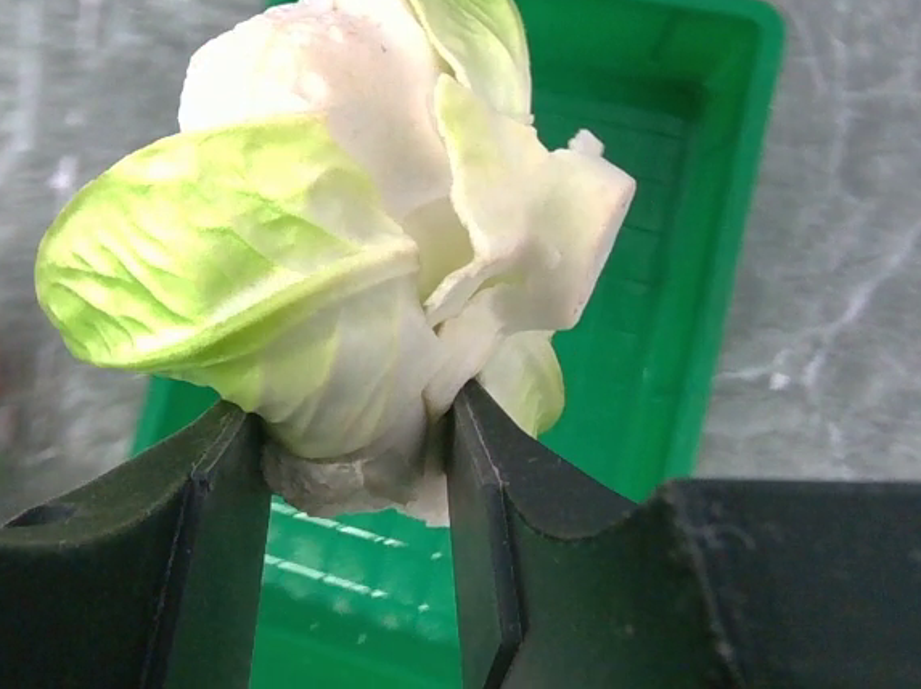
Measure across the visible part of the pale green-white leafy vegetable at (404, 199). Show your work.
Real span ≈ 8.2 cm
Edge pixels: (236, 403), (526, 53)
Span in the image = sqrt((526 - 236)^2 + (403 - 53)^2) = 455 px
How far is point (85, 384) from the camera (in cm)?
39.9
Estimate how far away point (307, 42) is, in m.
0.113
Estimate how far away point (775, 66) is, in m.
0.314
